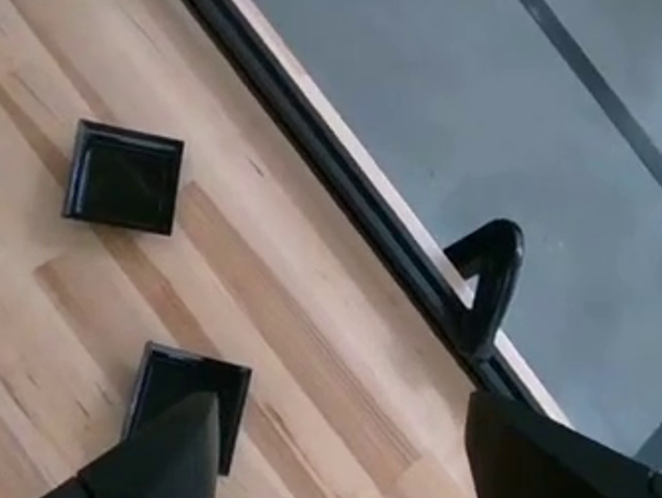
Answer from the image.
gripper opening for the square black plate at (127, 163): 2.4 inches
